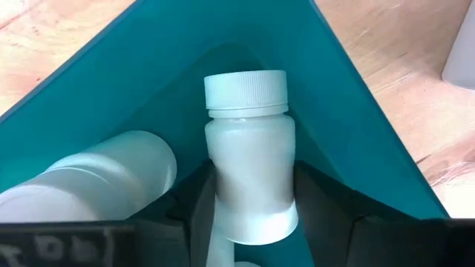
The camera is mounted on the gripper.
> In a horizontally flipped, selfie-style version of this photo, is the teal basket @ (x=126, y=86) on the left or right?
Right
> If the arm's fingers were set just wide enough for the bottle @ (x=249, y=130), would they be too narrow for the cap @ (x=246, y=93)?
No
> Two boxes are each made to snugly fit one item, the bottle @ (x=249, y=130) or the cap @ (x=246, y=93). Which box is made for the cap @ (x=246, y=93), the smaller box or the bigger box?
The smaller box
